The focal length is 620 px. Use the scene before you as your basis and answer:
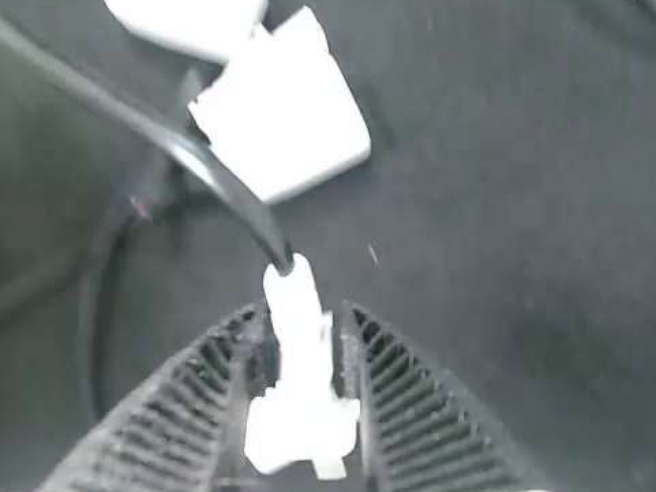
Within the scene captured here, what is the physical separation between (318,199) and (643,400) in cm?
13.1

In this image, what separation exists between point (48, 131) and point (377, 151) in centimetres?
11.7

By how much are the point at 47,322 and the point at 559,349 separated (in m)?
0.179

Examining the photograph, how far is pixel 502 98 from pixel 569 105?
0.023 metres

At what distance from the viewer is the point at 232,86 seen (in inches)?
8.08

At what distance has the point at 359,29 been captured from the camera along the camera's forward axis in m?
0.219

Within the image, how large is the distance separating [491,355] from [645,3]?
0.135m

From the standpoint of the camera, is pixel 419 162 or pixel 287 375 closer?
pixel 287 375

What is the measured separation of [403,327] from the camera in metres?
0.216

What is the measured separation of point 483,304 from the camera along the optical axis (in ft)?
0.706

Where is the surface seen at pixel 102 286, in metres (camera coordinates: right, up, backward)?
(-0.079, -0.014, -0.220)

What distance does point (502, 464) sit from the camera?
8.7cm

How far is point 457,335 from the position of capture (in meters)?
0.215

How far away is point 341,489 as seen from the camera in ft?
0.703

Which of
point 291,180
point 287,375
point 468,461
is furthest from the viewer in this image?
point 291,180

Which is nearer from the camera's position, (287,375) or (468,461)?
(468,461)

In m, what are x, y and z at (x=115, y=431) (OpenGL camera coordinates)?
(-0.031, -0.027, -0.091)

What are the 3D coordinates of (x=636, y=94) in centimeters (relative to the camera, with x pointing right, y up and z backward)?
(10.8, 5.3, -21.5)

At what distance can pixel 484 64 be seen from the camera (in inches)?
8.55

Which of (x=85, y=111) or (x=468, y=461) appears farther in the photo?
(x=85, y=111)

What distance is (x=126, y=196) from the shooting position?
0.220 m

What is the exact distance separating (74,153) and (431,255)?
0.431 feet

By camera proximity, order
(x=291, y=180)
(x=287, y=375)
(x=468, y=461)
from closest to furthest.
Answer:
(x=468, y=461) < (x=287, y=375) < (x=291, y=180)
